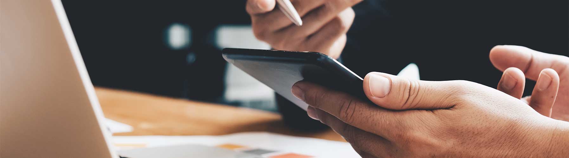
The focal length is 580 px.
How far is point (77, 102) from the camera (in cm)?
59.3
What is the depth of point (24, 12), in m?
0.578
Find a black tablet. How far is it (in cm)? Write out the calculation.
Pixel: (294, 70)
Opposite edges: (223, 57), (361, 83)
Span in the image = sqrt((361 - 223)^2 + (83 - 57)^2) = 140 px
Physical span: about 16.0 cm
Distance = focal length * physical span / span in the image = 580 * 16.0 / 140 = 66.3 cm
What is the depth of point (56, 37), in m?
0.573
